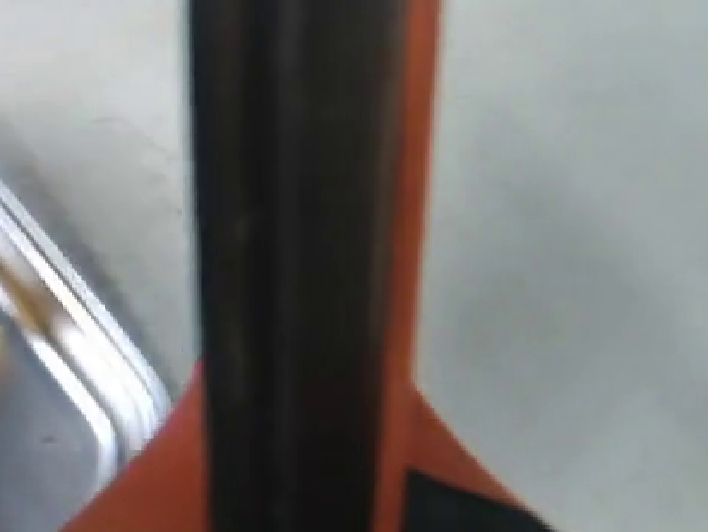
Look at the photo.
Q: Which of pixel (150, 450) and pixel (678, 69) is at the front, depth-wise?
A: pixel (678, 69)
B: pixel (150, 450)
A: B: pixel (150, 450)
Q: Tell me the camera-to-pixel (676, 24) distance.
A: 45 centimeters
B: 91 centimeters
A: A: 45 centimeters
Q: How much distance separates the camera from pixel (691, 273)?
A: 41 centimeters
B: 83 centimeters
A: A: 41 centimeters
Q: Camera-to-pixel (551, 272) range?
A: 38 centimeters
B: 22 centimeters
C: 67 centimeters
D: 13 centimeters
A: A: 38 centimeters
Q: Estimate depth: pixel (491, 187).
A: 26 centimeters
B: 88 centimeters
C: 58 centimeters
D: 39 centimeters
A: D: 39 centimeters
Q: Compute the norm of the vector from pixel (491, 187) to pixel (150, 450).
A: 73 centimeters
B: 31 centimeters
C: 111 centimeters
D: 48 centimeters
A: B: 31 centimeters
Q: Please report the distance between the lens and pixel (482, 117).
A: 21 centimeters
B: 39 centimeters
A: B: 39 centimeters
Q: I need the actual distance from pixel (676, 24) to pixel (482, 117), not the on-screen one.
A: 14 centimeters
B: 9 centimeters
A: A: 14 centimeters
